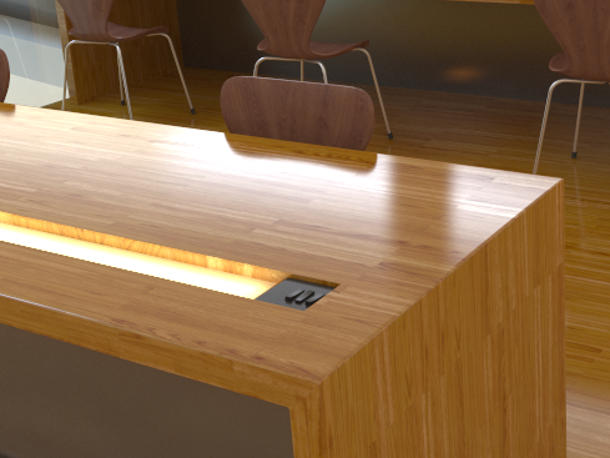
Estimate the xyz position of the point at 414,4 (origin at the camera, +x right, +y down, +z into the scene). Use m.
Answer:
(0.47, -0.95, 4.63)

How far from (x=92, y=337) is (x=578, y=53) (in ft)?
7.13

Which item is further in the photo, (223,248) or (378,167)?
(378,167)

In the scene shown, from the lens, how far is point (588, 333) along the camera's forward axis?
263 cm

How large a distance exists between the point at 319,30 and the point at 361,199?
319cm

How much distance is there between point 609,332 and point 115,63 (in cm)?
313

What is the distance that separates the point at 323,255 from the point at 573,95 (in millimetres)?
2943

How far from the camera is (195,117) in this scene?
4.63 meters

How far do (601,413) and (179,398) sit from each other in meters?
1.14

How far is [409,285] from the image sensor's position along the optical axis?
155cm

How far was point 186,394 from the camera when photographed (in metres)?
1.49

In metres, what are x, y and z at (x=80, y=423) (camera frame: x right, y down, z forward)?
(-0.33, 0.28, 1.65)

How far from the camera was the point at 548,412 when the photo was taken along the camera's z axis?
6.51ft

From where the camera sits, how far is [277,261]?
166 centimetres

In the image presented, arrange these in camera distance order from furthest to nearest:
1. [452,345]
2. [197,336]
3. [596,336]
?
1. [596,336]
2. [452,345]
3. [197,336]

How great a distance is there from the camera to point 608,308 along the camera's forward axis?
108 inches

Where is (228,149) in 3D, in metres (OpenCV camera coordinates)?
(-0.15, -0.16, 2.20)

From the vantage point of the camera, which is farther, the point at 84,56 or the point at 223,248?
the point at 84,56

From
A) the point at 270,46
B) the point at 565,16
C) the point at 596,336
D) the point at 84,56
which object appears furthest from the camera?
the point at 84,56

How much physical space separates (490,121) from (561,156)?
501 millimetres

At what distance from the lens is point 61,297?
5.27ft

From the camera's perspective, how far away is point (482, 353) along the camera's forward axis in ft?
5.60

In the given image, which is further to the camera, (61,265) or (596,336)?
(596,336)
